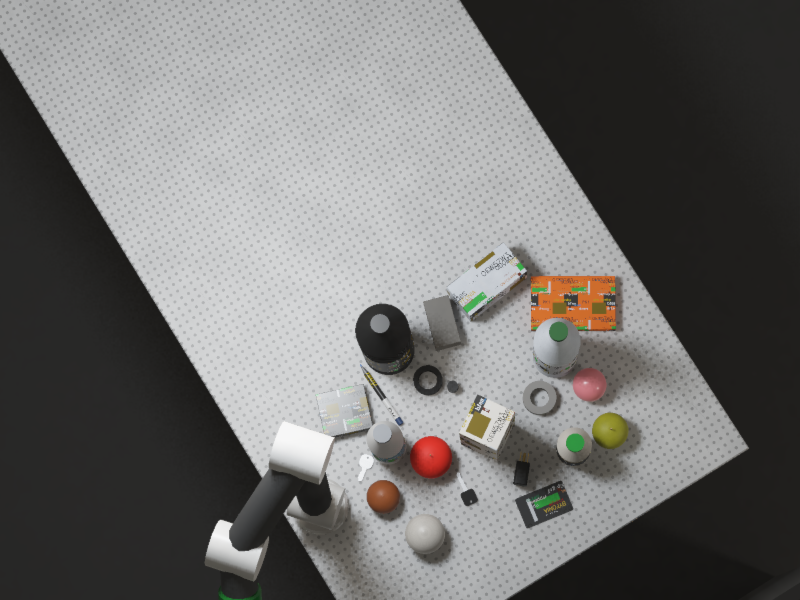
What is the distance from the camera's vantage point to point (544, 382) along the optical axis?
13.927ft

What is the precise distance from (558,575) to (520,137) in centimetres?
107.4

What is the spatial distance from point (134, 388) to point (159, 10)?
99.1 centimetres

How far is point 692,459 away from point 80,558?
55.81 inches

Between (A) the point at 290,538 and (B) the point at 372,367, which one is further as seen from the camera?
(A) the point at 290,538

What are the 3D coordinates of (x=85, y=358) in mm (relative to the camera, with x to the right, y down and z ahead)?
(-638, 119, 5111)

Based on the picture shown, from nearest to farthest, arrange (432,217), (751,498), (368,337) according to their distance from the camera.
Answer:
(368,337) → (432,217) → (751,498)

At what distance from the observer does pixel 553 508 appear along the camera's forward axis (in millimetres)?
4231

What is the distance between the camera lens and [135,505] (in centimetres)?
506.1

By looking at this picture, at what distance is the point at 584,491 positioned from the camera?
4.23 m

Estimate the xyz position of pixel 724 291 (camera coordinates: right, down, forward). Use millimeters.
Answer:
(654, -17, 5078)

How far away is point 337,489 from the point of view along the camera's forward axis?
161.92 inches

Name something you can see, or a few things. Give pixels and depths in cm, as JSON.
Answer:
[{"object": "key", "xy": [467, 493], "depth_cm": 423.8}]

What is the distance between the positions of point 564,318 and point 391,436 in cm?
40.9

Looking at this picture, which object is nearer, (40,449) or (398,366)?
(398,366)

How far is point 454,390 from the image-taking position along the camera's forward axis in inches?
166.99

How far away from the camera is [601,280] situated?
167.92 inches

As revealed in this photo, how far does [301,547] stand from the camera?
503.5cm
